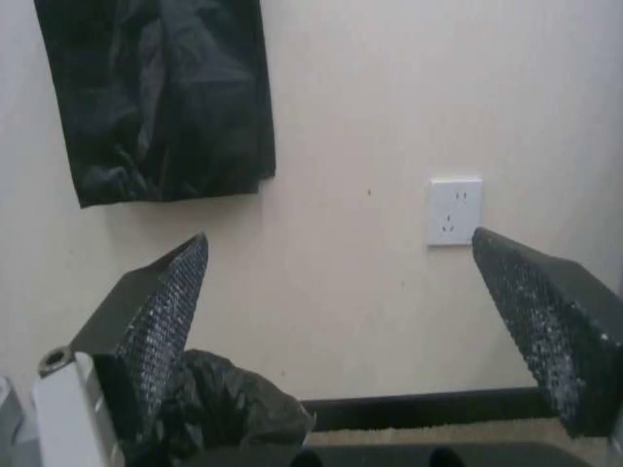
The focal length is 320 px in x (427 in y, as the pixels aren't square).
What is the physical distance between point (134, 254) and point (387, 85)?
51.6 centimetres

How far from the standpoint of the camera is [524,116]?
0.53 metres

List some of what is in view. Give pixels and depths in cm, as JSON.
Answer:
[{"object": "trash bag", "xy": [221, 403], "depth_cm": 37.2}]

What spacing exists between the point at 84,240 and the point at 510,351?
861 mm

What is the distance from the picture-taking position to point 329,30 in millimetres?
494

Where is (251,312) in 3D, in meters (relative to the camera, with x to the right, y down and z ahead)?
(-0.122, 0.117, 0.624)

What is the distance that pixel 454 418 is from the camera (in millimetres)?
682

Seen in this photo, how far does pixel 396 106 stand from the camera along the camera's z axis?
1.723 feet

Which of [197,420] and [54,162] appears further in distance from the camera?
[54,162]

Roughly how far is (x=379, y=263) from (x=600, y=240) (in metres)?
0.42

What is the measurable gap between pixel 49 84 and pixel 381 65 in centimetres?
54.7

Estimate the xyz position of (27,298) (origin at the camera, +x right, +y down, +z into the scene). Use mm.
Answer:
(-569, 97, 620)

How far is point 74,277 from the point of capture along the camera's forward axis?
1.997 feet

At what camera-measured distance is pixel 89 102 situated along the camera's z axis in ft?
1.52

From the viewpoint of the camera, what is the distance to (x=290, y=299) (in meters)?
0.62

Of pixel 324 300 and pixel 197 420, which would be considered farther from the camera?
pixel 324 300

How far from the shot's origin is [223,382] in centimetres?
37.6
